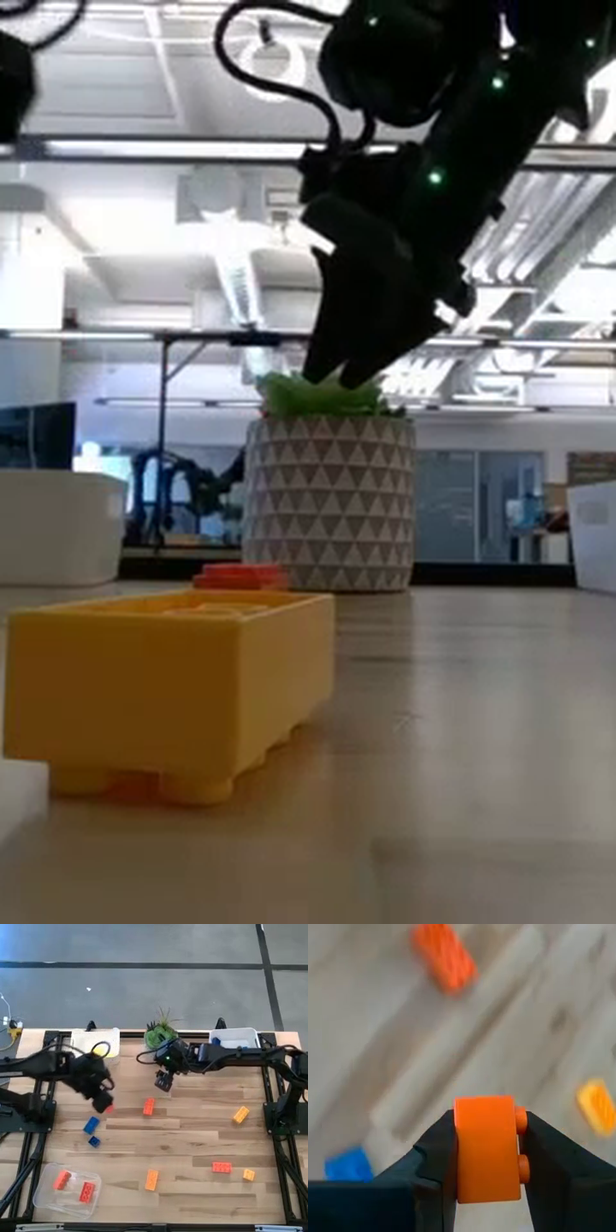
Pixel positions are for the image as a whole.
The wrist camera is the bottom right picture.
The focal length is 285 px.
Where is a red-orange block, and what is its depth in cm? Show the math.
Position in the image: (487, 1148)
Edge pixels: (489, 1096), (493, 1202)
Apparent size = √((493 - 489)² + (1202 - 1096)²) = 106 px
True size ≈ 3.2 cm
Depth = focal length · true size / apparent size = 285 · 3.2 / 106 = 8.6 cm
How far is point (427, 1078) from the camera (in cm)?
27.3
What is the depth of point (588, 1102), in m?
0.355
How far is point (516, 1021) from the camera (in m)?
0.317
